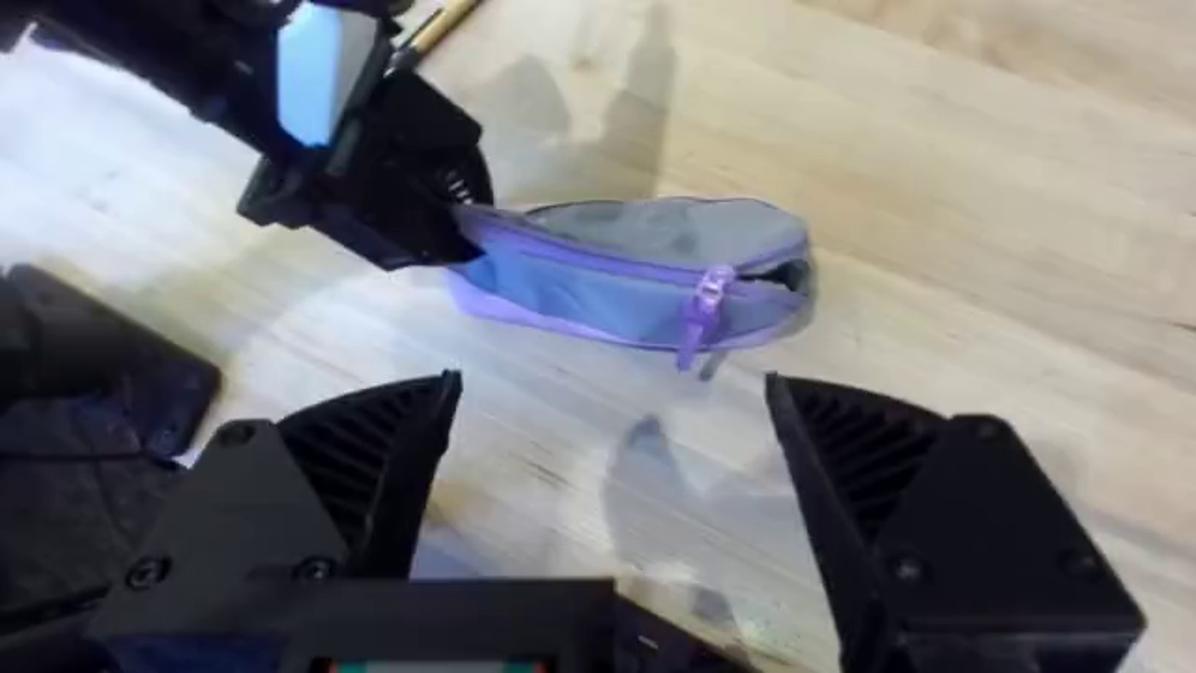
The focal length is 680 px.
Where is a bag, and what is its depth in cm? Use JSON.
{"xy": [617, 264], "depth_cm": 34.4}
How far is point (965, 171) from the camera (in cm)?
40.1
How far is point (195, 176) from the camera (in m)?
0.51
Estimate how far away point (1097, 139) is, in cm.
38.8
